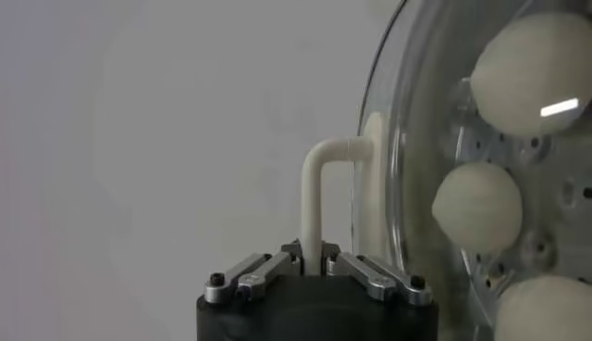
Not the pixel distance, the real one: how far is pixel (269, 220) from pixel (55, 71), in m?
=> 0.442 m
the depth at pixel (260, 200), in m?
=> 0.511 m
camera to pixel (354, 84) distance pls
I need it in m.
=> 0.545 m
